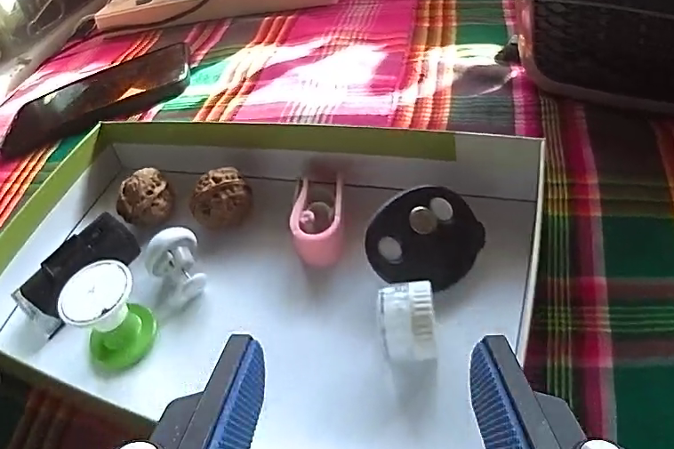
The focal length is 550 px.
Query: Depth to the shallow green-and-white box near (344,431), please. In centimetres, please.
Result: Approx. 17.5 centimetres
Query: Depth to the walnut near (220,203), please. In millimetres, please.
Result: Approx. 240 millimetres
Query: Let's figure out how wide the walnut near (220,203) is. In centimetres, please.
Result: Approx. 2.8 centimetres
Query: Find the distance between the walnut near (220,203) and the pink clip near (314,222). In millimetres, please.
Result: Approx. 44 millimetres
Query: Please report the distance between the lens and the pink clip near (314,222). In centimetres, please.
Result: Approx. 23.3 centimetres
